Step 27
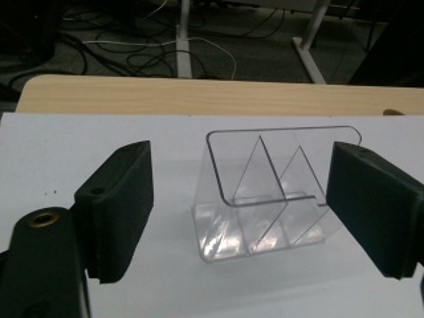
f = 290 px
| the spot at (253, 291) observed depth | 24 centimeters |
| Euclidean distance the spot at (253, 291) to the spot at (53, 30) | 151 centimeters |
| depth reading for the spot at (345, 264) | 26 centimeters |
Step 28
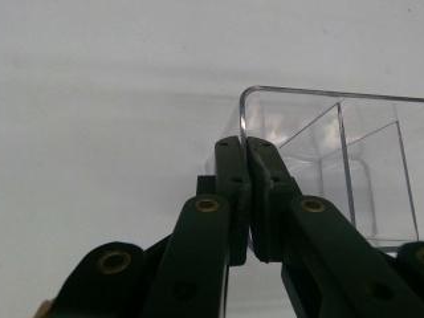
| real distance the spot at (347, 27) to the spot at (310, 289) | 25 centimeters |
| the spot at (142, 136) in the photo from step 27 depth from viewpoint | 32 centimeters |
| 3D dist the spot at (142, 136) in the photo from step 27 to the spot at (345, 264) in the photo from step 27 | 24 centimeters |
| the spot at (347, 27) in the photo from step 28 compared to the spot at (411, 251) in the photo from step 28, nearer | the spot at (411, 251) in the photo from step 28 |
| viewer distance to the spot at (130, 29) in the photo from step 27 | 156 centimeters |
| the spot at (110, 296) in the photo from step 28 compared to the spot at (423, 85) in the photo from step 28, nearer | the spot at (110, 296) in the photo from step 28 |
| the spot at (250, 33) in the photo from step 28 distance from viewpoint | 23 centimeters |
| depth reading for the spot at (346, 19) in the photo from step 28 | 25 centimeters |
